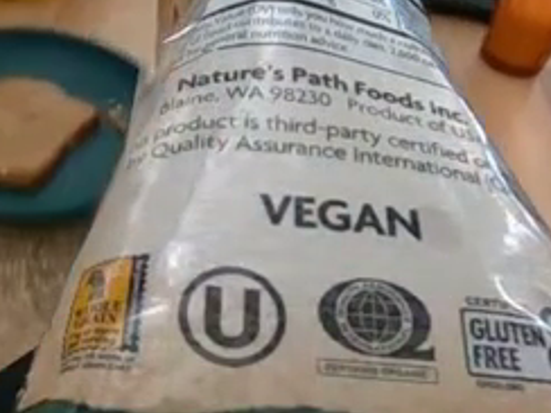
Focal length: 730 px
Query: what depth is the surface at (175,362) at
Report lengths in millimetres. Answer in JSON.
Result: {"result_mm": 63}
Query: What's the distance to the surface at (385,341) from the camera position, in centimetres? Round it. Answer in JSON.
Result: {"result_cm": 7}
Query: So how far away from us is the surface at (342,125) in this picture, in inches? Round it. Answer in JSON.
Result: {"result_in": 3}
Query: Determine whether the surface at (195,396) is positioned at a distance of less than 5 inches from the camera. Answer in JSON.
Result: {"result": true}
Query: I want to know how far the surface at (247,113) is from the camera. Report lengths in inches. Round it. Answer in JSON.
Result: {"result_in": 3}
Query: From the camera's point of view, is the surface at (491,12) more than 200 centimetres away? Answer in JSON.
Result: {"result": false}
